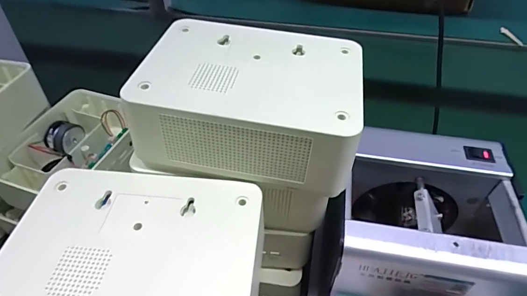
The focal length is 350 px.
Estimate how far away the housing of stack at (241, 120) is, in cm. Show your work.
Edges: (122, 86), (362, 129)
Actual size ≈ 16.6 cm
Size in pixels = √((362 − 122)² + (129 − 86)²) = 244 px
Distance = focal length × actual size ÷ size in pixels = 350 × 16.6 ÷ 244 = 23.8 cm
